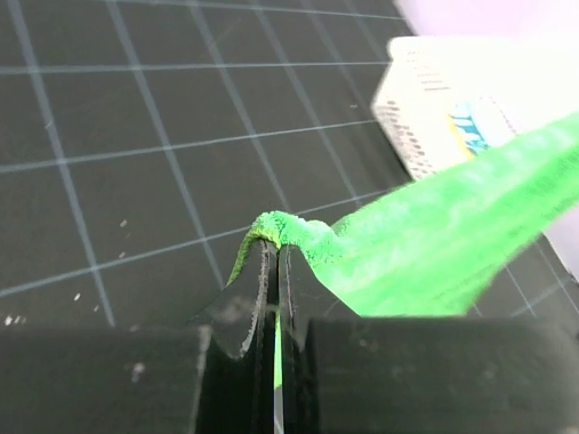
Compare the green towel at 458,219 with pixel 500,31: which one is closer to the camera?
the green towel at 458,219
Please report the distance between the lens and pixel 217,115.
approx. 51.9 cm
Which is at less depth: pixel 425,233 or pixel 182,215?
pixel 425,233
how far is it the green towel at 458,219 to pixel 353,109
approx. 47.7 cm
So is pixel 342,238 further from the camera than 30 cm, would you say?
no
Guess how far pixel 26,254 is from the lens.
approx. 36.3 cm
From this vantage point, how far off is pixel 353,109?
approx. 64.4 cm
